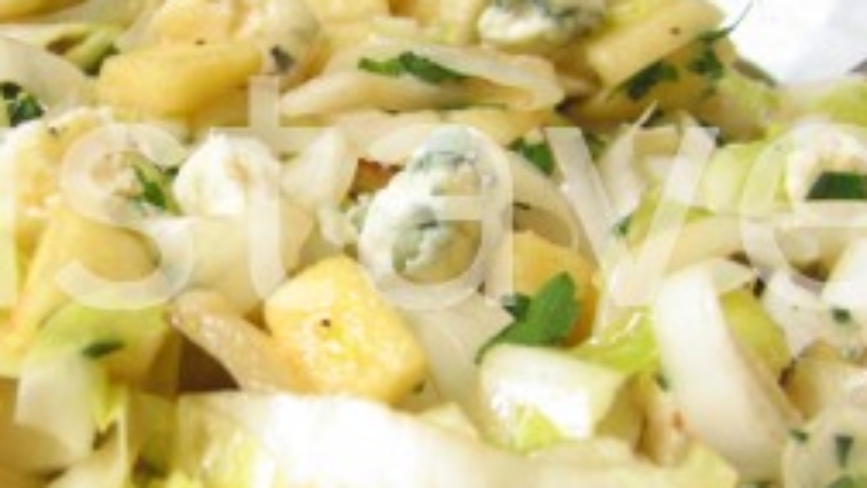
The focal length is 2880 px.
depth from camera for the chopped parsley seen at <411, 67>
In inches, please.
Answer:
15.6 inches
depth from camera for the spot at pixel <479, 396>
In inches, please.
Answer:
13.7 inches
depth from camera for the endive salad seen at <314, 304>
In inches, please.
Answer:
13.7 inches
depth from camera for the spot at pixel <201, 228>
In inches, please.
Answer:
14.1 inches
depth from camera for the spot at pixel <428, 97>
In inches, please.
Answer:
15.6 inches
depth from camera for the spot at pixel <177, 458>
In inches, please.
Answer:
13.5 inches
